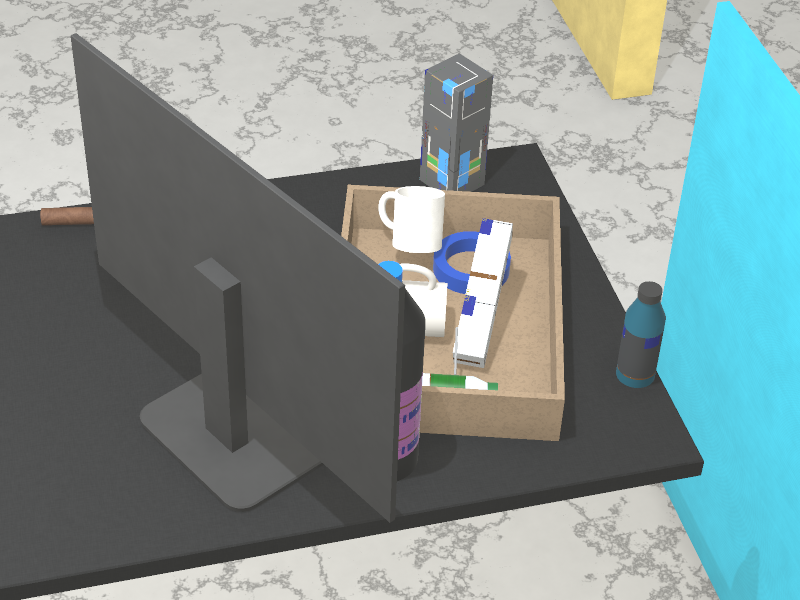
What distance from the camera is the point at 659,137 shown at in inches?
148.77

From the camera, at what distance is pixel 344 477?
1878mm

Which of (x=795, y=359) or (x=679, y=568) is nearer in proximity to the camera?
(x=795, y=359)

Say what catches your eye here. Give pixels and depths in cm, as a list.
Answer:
- box [455,125]: 232.2 cm
- mug [415,218]: 224.1 cm

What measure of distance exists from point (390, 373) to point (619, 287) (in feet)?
5.79

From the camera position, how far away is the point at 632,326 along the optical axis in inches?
81.85

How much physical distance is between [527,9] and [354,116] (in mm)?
643

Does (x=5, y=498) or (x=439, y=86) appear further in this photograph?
(x=439, y=86)

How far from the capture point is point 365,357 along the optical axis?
171.5cm

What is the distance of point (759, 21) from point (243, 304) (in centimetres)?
262.5

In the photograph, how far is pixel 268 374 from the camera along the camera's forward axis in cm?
191.0

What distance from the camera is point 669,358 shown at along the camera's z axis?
286.5 cm

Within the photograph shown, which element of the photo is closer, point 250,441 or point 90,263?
point 250,441

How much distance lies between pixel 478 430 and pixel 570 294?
0.30 meters

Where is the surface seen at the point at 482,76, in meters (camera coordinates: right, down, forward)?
(0.116, -0.316, 2.310)

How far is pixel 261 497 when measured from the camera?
77.65 inches

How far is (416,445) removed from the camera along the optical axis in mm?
2000

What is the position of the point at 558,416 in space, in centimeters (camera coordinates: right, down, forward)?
(19.7, 14.5, 203.8)
